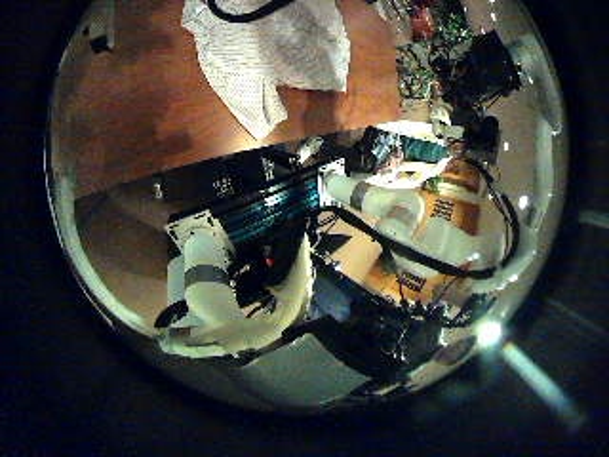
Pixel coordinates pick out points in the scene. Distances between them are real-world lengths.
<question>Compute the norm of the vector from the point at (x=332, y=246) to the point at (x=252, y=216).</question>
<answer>24.3 centimeters</answer>
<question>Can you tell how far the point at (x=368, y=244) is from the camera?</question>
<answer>279.0 centimeters</answer>
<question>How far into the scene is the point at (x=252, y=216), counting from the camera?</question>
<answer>36.5 centimeters</answer>
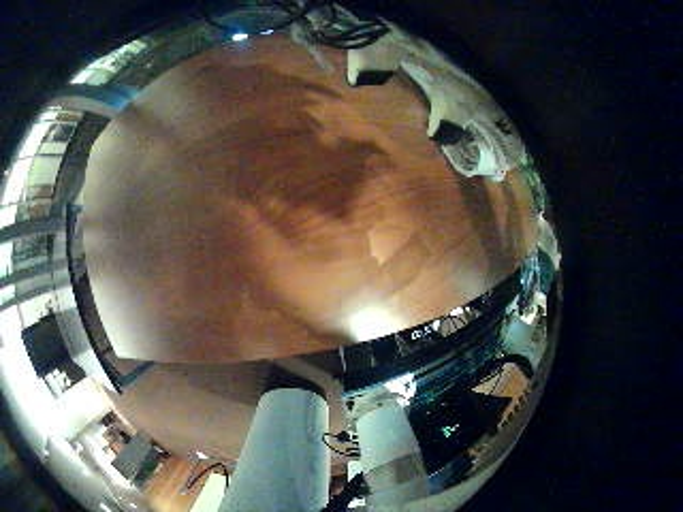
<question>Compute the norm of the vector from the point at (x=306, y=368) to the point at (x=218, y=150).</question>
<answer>116.2 centimeters</answer>
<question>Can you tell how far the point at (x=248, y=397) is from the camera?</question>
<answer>115.5 centimeters</answer>
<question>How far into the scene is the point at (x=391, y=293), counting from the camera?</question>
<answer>13.5 centimeters</answer>
